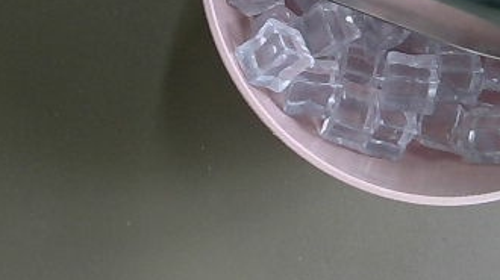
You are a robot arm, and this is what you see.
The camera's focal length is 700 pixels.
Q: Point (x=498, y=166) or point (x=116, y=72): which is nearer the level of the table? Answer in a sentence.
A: Point (x=116, y=72) is lower.
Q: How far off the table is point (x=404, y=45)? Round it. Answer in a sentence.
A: It's 2 inches up.
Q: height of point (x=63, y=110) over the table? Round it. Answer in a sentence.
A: Its height is 0 inches.
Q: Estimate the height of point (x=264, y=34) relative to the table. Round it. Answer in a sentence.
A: Its height is 3 inches.
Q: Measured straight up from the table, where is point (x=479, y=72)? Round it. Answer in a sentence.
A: It's 2 inches up.
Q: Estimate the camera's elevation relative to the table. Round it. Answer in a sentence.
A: It's 15 inches up.
